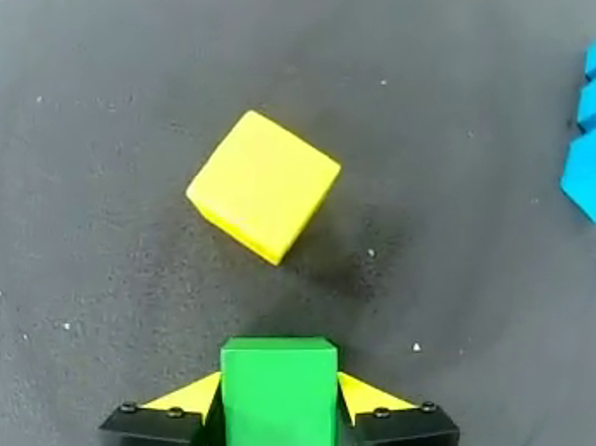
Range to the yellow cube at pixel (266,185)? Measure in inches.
The yellow cube at pixel (266,185) is at a depth of 3.6 inches.

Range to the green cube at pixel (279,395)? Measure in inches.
The green cube at pixel (279,395) is at a depth of 3.3 inches.

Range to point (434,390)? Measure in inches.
Point (434,390) is at a depth of 4.5 inches.

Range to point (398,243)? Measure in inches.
Point (398,243) is at a depth of 4.8 inches.

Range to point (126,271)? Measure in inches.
Point (126,271) is at a depth of 4.5 inches.

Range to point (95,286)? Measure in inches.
Point (95,286) is at a depth of 4.5 inches.

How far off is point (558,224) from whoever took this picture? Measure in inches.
From the viewpoint of this photo, point (558,224) is 5.1 inches away.

